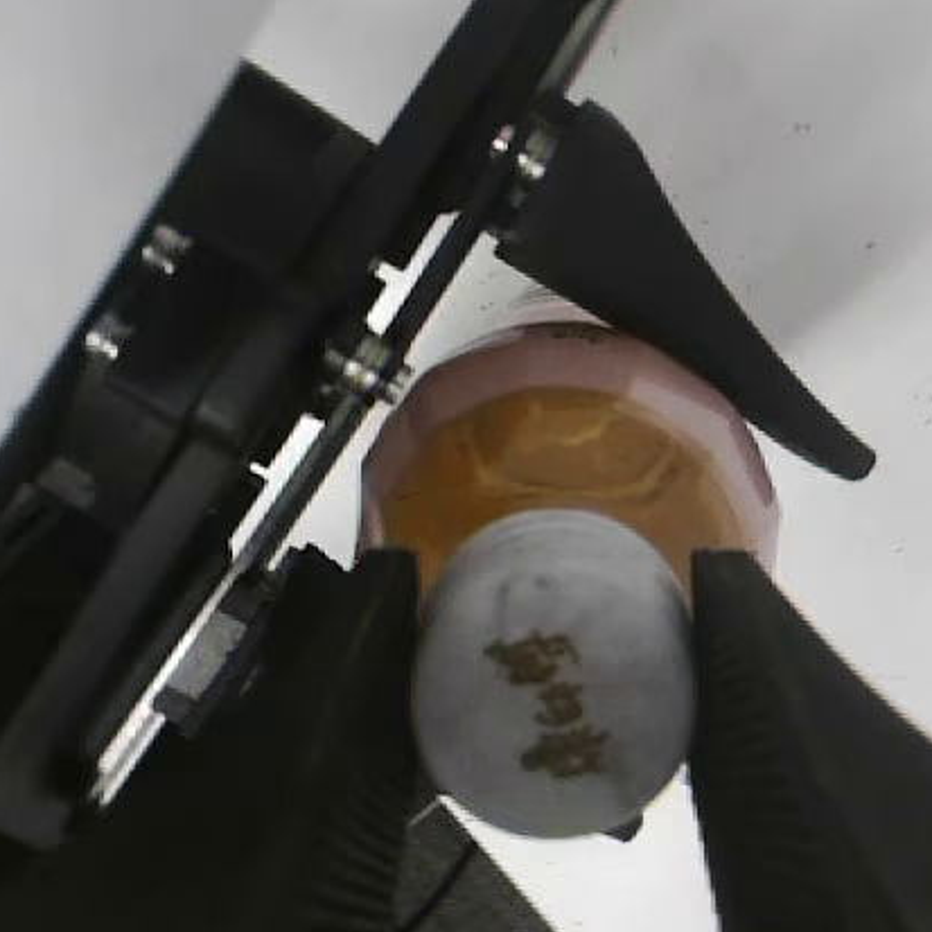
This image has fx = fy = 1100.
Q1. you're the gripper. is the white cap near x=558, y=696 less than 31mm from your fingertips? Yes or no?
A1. yes

